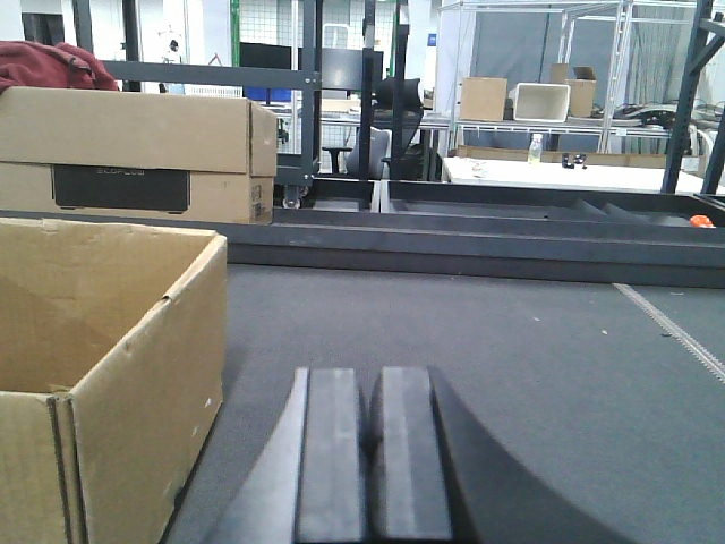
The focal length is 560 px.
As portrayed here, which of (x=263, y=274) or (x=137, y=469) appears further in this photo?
(x=263, y=274)

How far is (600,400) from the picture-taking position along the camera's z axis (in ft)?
2.156

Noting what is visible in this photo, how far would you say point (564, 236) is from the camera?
1283 millimetres

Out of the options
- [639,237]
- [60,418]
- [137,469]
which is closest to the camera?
[60,418]

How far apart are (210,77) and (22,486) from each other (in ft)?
5.196

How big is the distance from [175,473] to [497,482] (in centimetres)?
43.8

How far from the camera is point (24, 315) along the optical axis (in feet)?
1.964

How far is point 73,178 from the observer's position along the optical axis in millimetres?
1000

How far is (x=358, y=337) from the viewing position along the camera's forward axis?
78.3 cm

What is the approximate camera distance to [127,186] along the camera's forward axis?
3.305 ft

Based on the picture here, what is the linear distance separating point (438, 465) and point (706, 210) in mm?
2151

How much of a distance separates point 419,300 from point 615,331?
293mm

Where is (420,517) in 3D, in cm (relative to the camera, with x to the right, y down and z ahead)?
(0.8, 3.4, 7.4)

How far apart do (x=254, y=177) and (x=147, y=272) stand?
503mm

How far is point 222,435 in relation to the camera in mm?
567

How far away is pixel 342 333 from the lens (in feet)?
2.597

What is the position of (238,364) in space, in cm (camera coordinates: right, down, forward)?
(-15.4, 13.8, 70.3)

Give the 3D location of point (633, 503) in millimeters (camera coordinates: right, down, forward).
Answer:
(241, 222, 503)

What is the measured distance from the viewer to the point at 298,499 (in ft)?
0.252

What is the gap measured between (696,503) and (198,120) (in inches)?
34.62

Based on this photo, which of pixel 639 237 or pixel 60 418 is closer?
pixel 60 418

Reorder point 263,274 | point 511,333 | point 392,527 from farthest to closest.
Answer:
1. point 263,274
2. point 511,333
3. point 392,527

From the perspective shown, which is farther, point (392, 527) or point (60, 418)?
point (60, 418)
